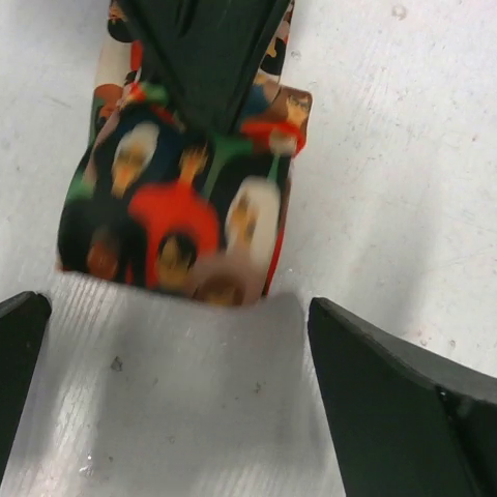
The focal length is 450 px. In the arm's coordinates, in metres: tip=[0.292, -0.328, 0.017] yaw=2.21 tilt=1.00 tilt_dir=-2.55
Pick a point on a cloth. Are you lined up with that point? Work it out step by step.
Cloth: at (174, 214)
Spot straight below the gripper: (172, 304)
Error right in the image ~ -0.002 m
Error up in the image ~ 0.023 m
Image right, in the arm's axes = (cos(yaw), sin(yaw)) = (cos(2.21), sin(2.21)) = (-0.597, 0.803)
Image up, in the arm's axes = (-sin(yaw), cos(yaw)) = (-0.803, -0.597)
Move = error right * image right + error up * image up = -0.002 * (-0.597, 0.803) + 0.023 * (-0.803, -0.597) = (-0.017, -0.015) m
Target = tip + move = (0.292, -0.328) + (-0.017, -0.015) = (0.275, -0.343) m
Length of the move = sqrt((-0.017)**2 + (-0.015)**2) = 0.023 m
Lined up (within 0.02 m)? 0.023 >= 0.02, so no
